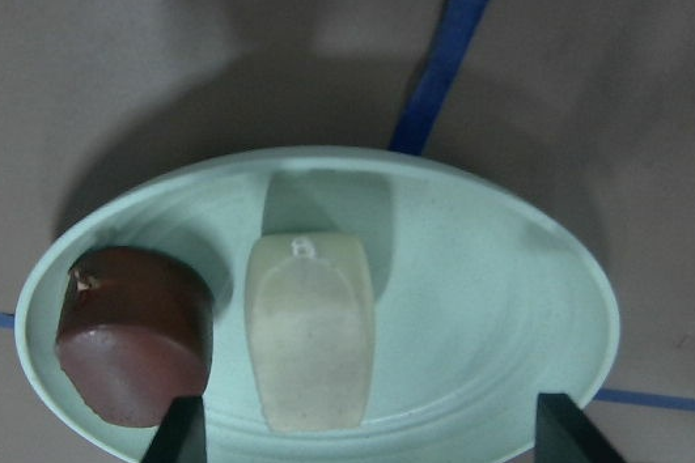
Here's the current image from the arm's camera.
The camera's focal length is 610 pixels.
> In your own frame, how far and which ways do you need to move to touch the plate located at x=495, y=308?
right 5.0 centimeters; up 1.2 centimeters; forward 5.8 centimeters
